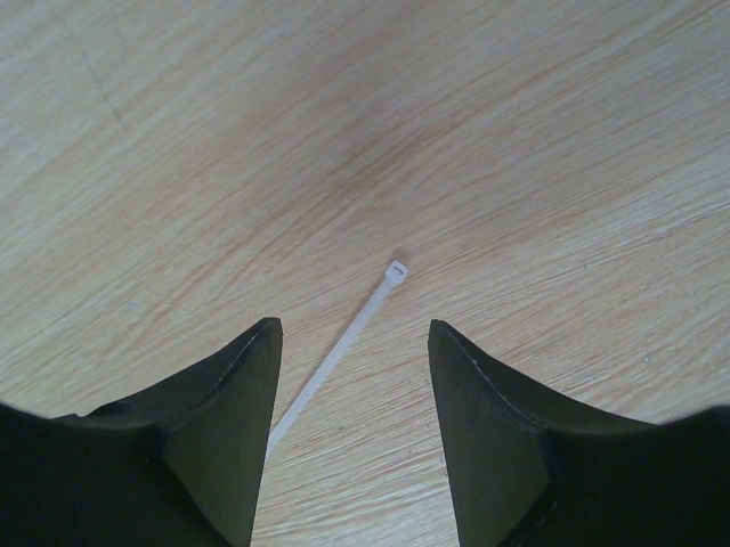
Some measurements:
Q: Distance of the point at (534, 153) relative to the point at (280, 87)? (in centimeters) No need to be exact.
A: 11 centimetres
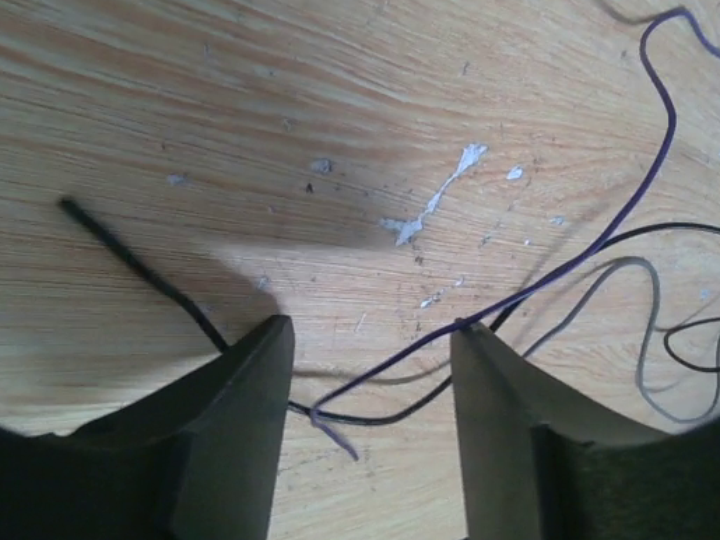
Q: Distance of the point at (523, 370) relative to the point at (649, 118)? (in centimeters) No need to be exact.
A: 16 centimetres
